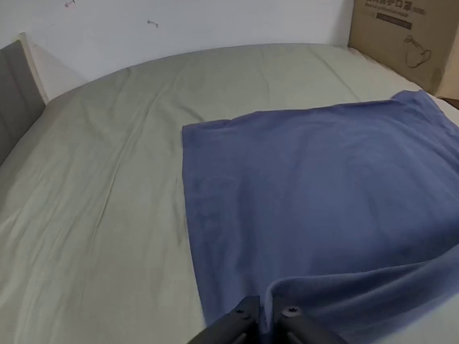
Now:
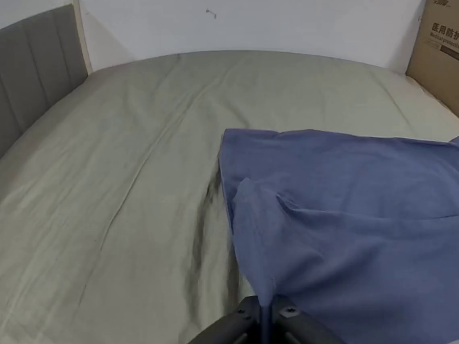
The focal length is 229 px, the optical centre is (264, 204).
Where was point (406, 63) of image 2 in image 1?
[347, 35]
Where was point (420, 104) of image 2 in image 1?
[362, 71]
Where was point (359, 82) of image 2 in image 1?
[301, 62]
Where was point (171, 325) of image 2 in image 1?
[165, 293]
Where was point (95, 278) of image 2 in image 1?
[94, 274]
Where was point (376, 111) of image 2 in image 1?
[318, 85]
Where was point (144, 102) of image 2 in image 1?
[105, 119]
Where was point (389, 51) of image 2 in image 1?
[328, 27]
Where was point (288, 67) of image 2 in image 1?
[232, 60]
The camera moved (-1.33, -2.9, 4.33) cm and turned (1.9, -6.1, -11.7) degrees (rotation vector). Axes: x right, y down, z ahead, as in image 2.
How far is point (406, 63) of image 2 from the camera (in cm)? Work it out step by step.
In image 1: (347, 35)
Lens distortion: too large to triangulate
Estimated depth ~ 85.0 cm
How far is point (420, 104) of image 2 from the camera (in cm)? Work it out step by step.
In image 1: (362, 71)
Lens distortion: too large to triangulate
Estimated depth ~ 57.3 cm
